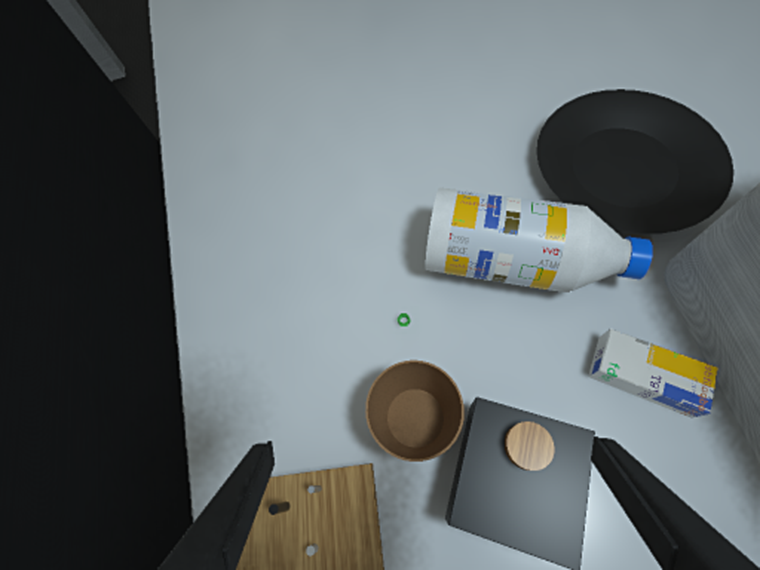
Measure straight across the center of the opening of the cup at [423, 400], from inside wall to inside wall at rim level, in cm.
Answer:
6
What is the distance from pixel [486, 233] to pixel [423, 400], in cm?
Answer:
13
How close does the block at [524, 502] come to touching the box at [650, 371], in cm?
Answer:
5
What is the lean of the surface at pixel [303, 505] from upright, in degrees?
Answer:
90
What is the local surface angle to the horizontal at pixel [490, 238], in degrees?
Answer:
32
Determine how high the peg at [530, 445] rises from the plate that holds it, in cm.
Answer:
1
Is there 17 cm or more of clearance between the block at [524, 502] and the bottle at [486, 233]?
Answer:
no
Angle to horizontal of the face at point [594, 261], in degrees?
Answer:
54
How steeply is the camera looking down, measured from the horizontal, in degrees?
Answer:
65
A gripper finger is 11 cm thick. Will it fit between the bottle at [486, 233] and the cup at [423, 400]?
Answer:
no
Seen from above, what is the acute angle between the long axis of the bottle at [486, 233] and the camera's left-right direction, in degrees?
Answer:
13
